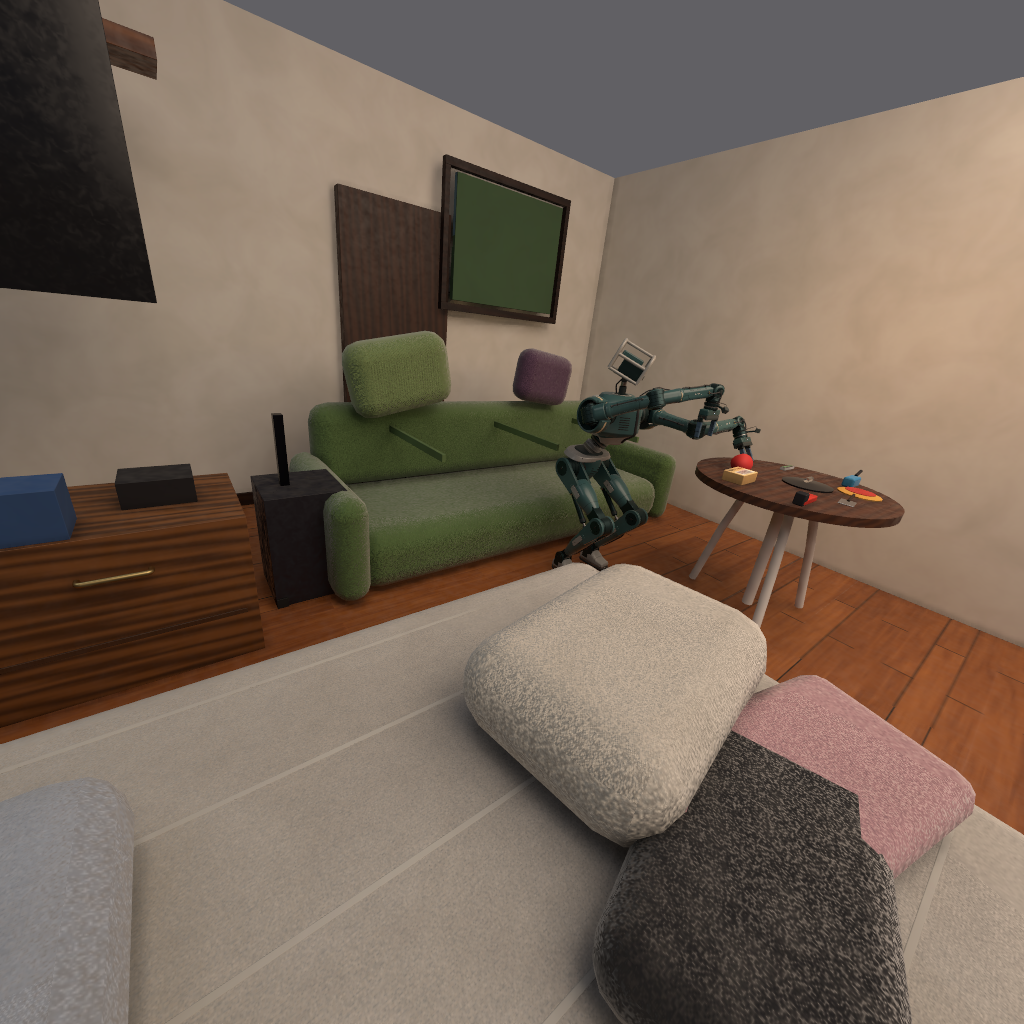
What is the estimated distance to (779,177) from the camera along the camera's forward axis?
9.602 feet

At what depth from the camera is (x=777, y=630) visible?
229.3cm

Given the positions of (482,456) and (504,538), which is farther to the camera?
(482,456)

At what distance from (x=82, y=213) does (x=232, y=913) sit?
2.04m

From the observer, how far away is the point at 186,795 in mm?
775

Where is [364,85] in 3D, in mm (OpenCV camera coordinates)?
(-896, -2589, 2615)

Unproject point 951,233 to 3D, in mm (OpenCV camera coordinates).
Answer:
(2395, -1517, 2347)

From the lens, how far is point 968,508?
2.46 meters

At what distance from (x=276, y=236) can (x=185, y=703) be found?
278.2 centimetres

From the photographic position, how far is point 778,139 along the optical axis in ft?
9.51

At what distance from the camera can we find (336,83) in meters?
2.53

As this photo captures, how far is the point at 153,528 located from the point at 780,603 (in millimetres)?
3036

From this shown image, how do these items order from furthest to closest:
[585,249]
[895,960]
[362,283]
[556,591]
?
[585,249] > [362,283] > [556,591] > [895,960]

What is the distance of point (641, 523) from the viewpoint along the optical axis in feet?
8.03

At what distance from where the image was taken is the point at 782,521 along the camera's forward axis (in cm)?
206.3

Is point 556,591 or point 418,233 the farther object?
point 418,233

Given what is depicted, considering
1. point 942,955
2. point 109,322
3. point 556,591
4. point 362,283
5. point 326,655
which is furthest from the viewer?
point 362,283

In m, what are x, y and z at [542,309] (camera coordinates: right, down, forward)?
(0.269, -1.788, 3.802)

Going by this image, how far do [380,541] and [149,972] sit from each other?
164.6 centimetres

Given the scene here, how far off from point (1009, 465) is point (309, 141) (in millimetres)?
4342

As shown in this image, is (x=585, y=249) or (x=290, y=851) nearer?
(x=290, y=851)

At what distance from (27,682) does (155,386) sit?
1.83 m

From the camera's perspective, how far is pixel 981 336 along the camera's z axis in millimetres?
2319
